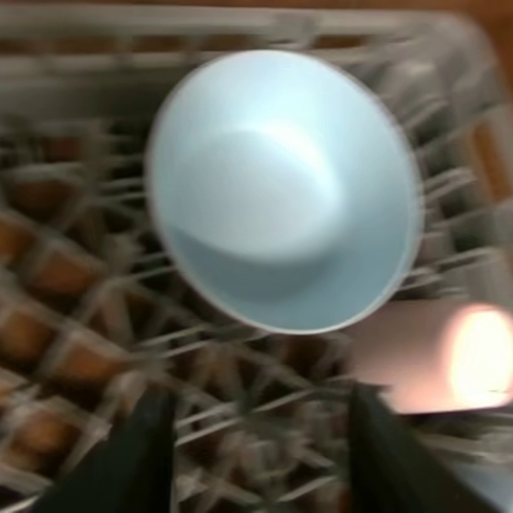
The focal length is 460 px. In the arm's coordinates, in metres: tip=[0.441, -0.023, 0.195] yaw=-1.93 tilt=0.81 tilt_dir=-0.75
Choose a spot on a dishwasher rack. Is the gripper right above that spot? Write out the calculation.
Dishwasher rack: at (7, 308)
Going straight down, the gripper lands at: (139, 406)
Error right in the image ~ -0.075 m
Error up in the image ~ 0.050 m
Image right, in the arm's axes = (cos(yaw), sin(yaw)) = (cos(-1.93), sin(-1.93)) = (-0.352, -0.936)
Image up, in the arm's axes = (-sin(yaw), cos(yaw)) = (0.936, -0.352)
Move = error right * image right + error up * image up = -0.075 * (-0.352, -0.936) + 0.050 * (0.936, -0.352) = (0.073, 0.053) m
Target = tip + move = (0.441, -0.023) + (0.073, 0.053) = (0.514, 0.030) m
Length of the move = sqrt(0.073**2 + 0.053**2) = 0.090 m
Lined up (within 0.02 m)? 0.090 >= 0.02, so no
